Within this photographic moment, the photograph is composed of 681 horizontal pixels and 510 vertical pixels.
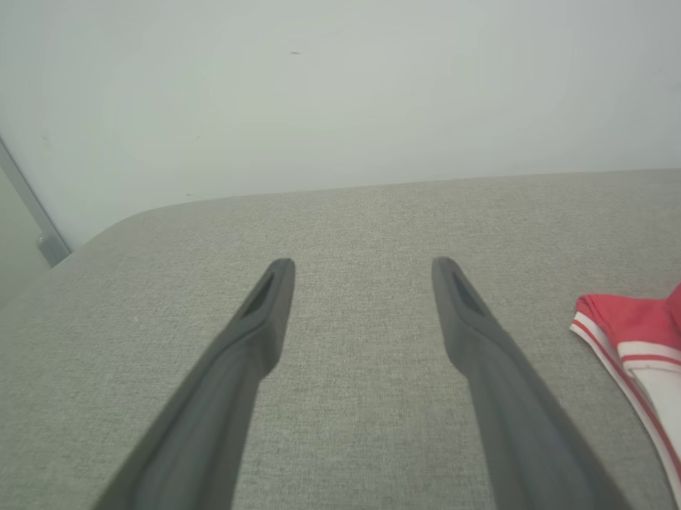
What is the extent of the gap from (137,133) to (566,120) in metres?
0.80

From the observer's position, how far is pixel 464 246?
0.30 metres

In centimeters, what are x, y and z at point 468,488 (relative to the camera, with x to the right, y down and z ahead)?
(6.2, 11.3, 16.1)

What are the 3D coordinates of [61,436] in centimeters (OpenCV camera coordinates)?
(-17.1, 11.2, 22.4)

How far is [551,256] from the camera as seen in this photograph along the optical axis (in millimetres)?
273

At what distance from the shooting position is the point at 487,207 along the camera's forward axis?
360mm

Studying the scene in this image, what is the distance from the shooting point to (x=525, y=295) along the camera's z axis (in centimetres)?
24.4

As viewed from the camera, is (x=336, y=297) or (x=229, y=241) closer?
(x=336, y=297)

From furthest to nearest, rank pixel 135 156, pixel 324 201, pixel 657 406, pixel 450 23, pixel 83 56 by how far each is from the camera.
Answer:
1. pixel 135 156
2. pixel 83 56
3. pixel 450 23
4. pixel 324 201
5. pixel 657 406

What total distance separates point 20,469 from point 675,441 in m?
0.35

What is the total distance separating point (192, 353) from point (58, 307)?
184mm

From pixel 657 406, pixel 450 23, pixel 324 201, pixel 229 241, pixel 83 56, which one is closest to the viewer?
pixel 657 406

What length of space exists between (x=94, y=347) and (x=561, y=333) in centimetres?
34.2

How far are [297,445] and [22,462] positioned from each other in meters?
0.17

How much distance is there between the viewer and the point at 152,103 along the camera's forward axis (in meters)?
0.65

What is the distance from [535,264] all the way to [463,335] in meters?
0.23

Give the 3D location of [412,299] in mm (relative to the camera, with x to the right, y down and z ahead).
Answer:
(56, 34, 262)

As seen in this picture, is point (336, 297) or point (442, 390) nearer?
point (442, 390)

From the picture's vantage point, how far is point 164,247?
0.40m

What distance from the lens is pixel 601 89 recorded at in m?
0.52

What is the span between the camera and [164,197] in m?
0.76

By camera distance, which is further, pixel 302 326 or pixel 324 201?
pixel 324 201

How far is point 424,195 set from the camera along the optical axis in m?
0.42
